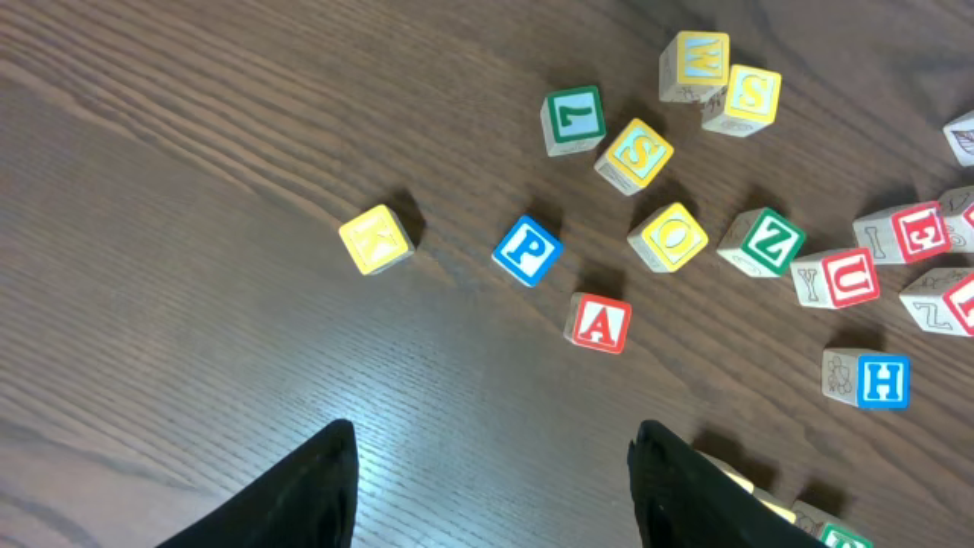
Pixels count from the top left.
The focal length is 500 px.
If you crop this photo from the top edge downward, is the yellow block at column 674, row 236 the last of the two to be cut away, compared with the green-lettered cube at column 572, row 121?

Yes.

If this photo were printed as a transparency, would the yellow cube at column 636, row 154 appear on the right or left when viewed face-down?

Left.

